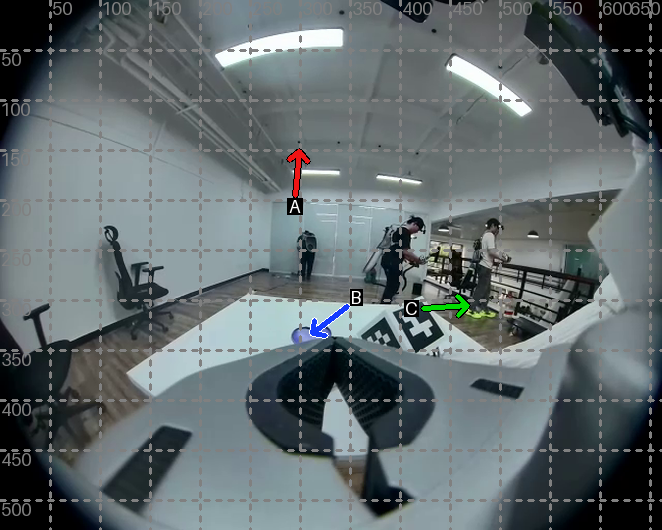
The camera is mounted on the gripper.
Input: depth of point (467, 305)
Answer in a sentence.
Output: The range from the camera to point (467, 305) is 2.51 m.
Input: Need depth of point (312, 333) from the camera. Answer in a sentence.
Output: The image puts point (312, 333) at a depth of 0.36 m.
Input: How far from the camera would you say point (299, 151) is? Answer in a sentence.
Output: Relative to the camera, point (299, 151) sits at a depth of 3.48 m.
